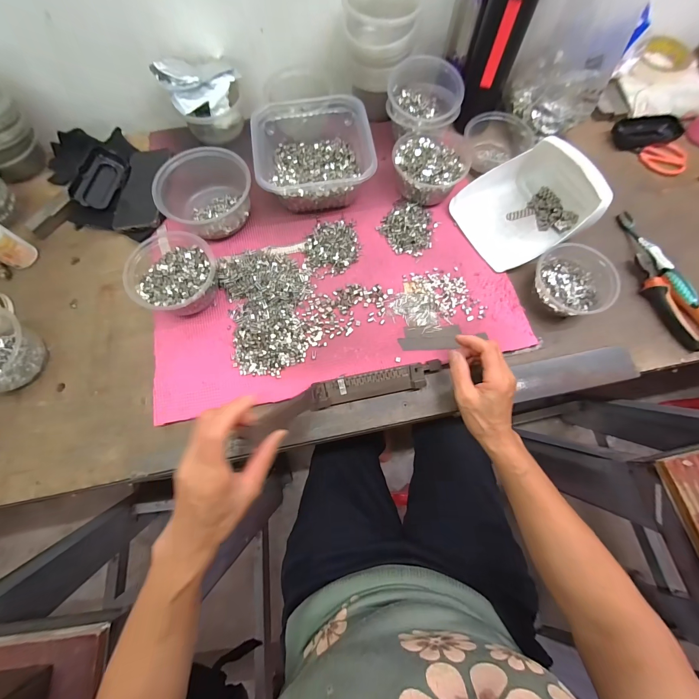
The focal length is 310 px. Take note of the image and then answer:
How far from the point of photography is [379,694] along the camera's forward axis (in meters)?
0.24

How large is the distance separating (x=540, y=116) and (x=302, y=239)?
44.0 centimetres

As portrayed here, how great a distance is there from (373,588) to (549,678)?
21.2 cm

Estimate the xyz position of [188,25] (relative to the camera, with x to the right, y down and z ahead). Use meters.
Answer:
(-0.246, -0.495, 0.476)

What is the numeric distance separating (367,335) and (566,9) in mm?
555

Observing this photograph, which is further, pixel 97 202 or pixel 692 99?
pixel 692 99

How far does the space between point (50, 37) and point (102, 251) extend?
308mm

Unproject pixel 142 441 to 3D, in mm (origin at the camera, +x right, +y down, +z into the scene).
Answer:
(-272, 122, 410)

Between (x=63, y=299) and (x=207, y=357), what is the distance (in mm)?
253

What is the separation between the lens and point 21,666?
35.9 centimetres

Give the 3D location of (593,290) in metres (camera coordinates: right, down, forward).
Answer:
(0.344, -0.083, 0.440)

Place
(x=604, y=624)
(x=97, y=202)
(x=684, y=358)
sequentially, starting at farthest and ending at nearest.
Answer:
(x=97, y=202) → (x=684, y=358) → (x=604, y=624)

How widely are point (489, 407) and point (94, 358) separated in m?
0.53

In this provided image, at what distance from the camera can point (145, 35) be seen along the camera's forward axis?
0.48 metres

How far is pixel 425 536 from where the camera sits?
1.734 ft

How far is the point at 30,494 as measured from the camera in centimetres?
38.2

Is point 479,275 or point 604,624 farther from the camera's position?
point 479,275

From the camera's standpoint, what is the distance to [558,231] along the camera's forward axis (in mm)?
492

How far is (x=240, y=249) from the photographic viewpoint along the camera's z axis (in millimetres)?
492

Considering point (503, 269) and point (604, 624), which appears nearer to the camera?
point (604, 624)

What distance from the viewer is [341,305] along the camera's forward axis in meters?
0.45

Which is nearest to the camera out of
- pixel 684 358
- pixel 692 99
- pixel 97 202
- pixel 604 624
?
pixel 604 624

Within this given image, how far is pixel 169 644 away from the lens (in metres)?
0.27
